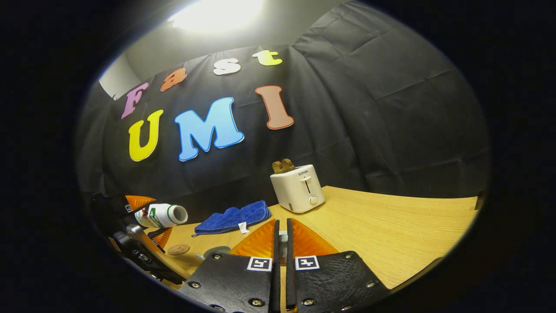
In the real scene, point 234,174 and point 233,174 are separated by 0.3 inches, point to point.
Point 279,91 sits 33.6 inches from the camera.
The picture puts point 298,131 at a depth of 31.7 inches.
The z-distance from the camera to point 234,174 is 26.5 inches.
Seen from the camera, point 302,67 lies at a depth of 35.4 inches.
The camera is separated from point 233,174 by 26.5 inches.
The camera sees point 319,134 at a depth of 30.6 inches.
